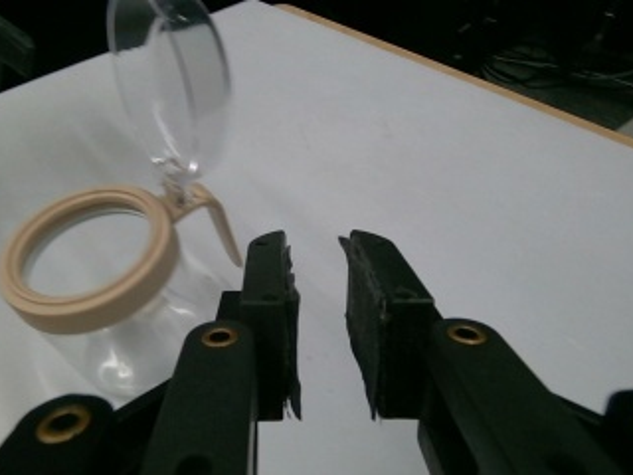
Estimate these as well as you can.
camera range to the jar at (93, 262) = 11.7 inches.
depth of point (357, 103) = 16.7 inches.
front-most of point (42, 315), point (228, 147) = Point (42, 315).
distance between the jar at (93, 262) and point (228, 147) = 6.0 inches.
